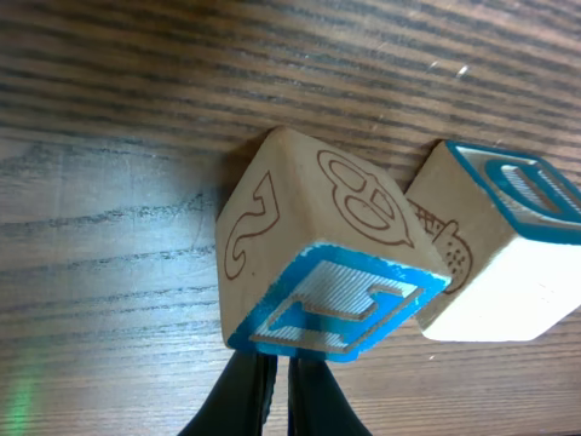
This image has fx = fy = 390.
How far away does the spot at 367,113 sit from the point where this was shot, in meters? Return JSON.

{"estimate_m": 0.08}

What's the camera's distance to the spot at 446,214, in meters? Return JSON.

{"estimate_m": 0.08}

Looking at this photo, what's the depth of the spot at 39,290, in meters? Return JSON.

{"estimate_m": 0.09}

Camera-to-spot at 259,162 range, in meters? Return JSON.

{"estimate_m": 0.08}

